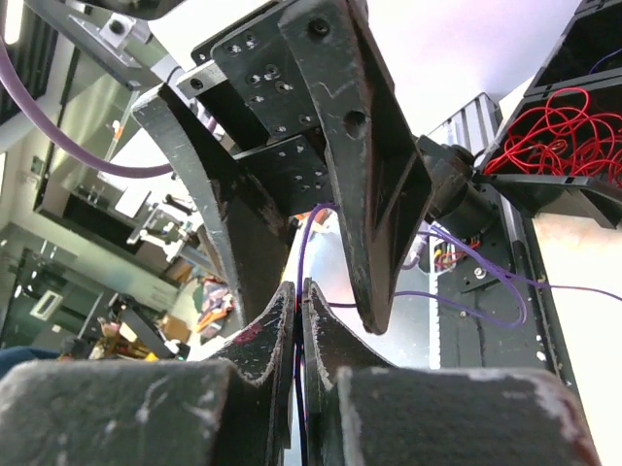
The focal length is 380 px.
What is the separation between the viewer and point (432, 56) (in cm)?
65.6

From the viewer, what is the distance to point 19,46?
3344 millimetres

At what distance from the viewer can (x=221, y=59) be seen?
0.501ft

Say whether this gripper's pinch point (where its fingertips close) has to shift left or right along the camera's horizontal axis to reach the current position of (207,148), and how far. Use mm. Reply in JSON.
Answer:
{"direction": "left", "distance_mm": 43}

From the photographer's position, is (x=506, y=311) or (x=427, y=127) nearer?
(x=506, y=311)

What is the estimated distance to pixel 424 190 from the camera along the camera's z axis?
7.06 inches

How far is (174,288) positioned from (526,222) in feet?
15.119

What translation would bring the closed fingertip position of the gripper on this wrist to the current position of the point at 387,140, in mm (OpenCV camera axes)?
(36, -61, 12)

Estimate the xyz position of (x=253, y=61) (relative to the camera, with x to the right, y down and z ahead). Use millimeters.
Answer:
(-23, -70, 151)

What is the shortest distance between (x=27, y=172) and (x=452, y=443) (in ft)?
16.684

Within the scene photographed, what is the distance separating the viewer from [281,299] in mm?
117

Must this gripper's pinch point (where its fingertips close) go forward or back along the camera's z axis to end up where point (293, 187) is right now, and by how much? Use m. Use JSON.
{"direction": "forward", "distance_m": 0.055}

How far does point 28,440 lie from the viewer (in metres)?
0.030

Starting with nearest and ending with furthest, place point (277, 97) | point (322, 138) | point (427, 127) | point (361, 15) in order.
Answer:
point (361, 15), point (277, 97), point (322, 138), point (427, 127)

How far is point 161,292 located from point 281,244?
186.79 inches

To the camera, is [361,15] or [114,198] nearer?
[361,15]

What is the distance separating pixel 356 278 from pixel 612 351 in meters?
0.291

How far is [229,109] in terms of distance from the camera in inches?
7.29

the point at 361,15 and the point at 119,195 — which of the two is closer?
the point at 361,15

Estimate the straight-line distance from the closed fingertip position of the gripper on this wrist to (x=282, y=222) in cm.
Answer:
6.8

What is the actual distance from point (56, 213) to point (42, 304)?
1050mm

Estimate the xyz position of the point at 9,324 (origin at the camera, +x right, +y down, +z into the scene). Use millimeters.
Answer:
(-3344, 982, 4170)

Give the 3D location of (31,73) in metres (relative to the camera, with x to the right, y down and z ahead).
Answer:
(-2.678, -1.563, 3.607)

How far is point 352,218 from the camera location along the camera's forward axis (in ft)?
0.460

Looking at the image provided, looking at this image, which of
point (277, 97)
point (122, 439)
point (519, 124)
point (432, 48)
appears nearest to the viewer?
point (122, 439)

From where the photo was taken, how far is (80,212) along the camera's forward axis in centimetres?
422.1

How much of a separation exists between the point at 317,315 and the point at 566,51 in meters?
0.515
